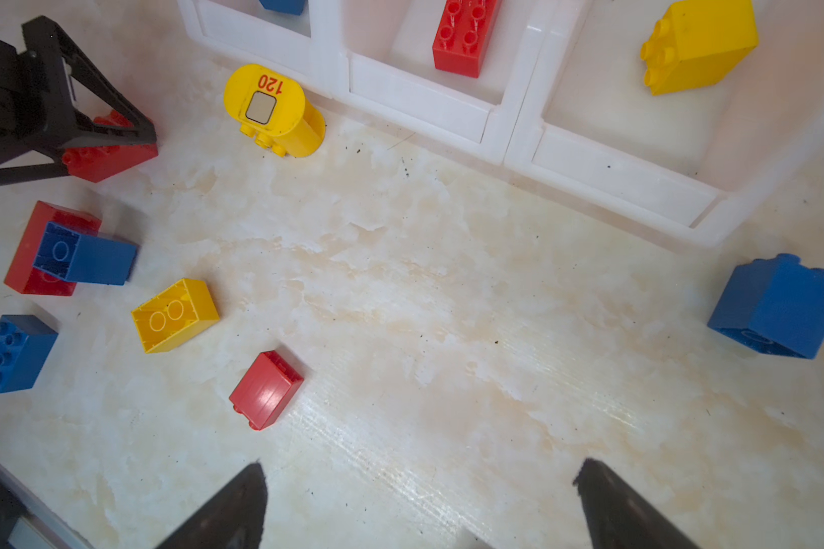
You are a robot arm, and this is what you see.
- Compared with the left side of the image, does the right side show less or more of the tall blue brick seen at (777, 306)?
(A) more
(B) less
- A
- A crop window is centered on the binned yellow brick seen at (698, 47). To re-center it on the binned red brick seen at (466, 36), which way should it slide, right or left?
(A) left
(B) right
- A
